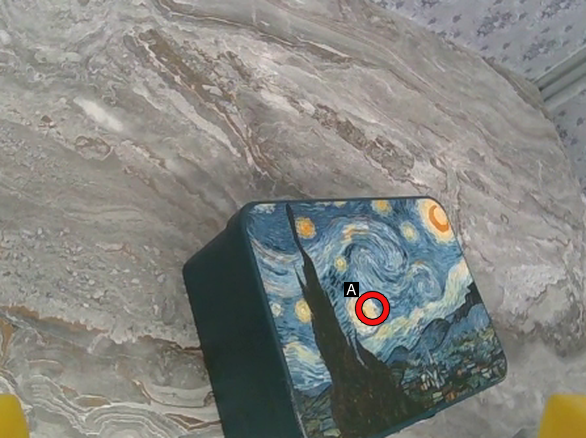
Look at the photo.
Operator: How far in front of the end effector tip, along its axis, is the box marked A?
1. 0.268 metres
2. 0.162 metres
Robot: 2. 0.162 metres
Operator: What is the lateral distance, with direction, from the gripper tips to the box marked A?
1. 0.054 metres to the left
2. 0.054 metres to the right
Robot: 2. 0.054 metres to the right
